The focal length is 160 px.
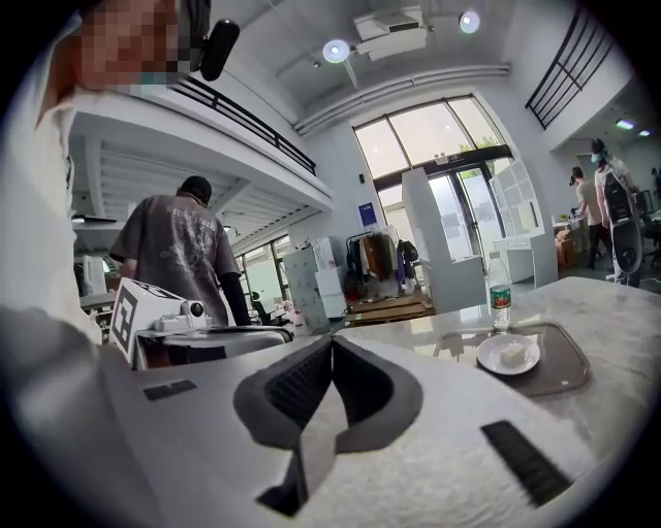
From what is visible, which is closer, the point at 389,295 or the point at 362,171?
the point at 389,295

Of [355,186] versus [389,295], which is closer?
[389,295]

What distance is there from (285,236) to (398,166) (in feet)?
11.360

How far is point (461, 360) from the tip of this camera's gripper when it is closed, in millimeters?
419

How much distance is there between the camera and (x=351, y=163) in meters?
3.294

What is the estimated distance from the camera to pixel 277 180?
198.6 centimetres

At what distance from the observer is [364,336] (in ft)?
1.913

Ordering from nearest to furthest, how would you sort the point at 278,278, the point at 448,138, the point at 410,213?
the point at 410,213, the point at 448,138, the point at 278,278

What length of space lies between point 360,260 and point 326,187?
1.761 m

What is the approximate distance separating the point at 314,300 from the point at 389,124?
4.729 m

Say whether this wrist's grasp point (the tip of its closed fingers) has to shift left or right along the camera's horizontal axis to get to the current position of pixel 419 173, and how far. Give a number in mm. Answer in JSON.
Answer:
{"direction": "right", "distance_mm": 1028}

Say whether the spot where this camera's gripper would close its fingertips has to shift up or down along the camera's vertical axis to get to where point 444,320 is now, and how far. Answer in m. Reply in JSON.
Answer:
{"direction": "down", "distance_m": 0.185}

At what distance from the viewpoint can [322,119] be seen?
121.65 inches

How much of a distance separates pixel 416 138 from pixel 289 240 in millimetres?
4110

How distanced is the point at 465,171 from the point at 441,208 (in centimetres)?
106.6

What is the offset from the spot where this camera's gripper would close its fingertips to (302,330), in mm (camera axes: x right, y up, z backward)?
(-673, -1569, -3140)

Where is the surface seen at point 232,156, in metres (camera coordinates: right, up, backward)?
(-1.069, 1.096, -1.321)

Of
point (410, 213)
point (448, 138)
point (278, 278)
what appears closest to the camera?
point (410, 213)

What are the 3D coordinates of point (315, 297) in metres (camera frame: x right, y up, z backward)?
(-0.365, -0.849, -3.259)

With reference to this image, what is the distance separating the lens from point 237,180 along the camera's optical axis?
2004 millimetres

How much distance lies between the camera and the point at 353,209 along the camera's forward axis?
129.90 inches

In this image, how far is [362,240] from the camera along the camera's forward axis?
280.9 centimetres

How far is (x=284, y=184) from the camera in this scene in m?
2.111

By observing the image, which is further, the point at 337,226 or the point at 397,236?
the point at 337,226

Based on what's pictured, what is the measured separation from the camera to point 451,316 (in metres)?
0.500

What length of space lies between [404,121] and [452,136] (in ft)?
4.148

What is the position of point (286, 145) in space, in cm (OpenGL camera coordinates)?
(-94.8, 232.1, -273.1)
